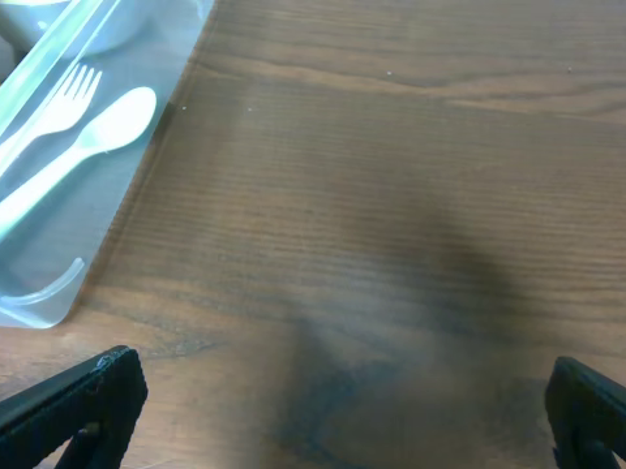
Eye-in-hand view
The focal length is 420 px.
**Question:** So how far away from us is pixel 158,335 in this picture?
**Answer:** 19.8 cm, roughly.

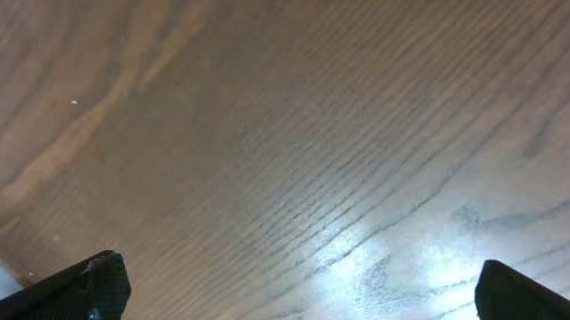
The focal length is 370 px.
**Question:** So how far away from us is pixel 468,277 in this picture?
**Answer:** 22.8 cm, roughly.

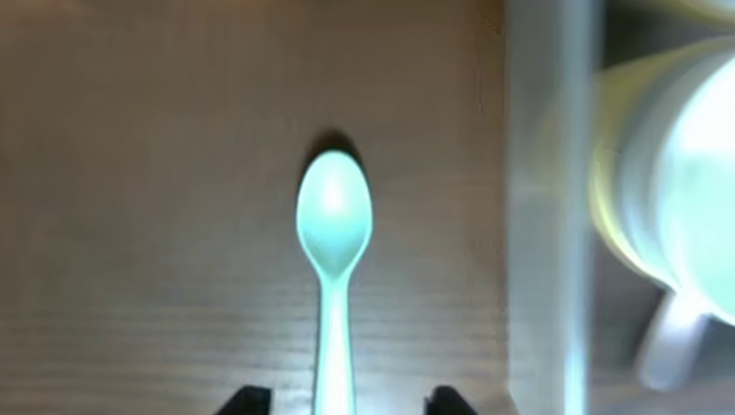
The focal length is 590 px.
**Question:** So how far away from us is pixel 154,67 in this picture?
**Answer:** 24.7 cm, roughly.

